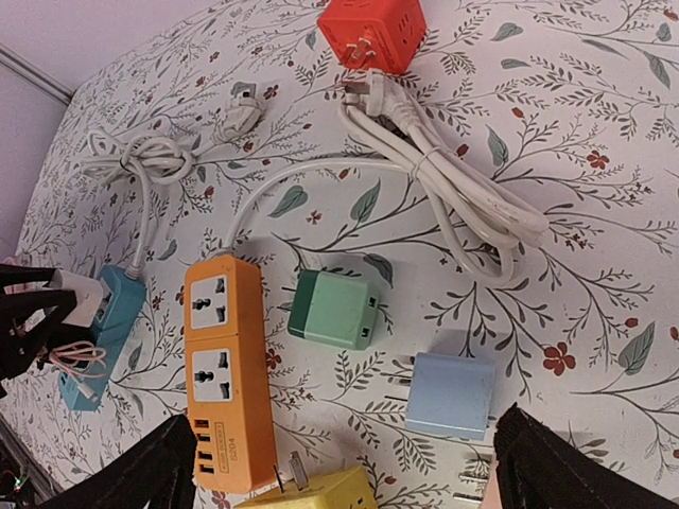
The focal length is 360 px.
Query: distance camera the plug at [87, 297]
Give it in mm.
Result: 251 millimeters
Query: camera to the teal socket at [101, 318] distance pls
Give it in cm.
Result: 27.6 centimeters
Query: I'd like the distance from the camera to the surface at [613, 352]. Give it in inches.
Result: 6.1 inches
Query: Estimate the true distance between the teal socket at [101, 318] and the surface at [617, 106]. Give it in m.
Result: 0.451 meters
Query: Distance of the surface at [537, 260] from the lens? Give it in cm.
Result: 18.8 centimeters
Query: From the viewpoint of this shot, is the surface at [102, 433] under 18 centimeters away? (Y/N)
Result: N
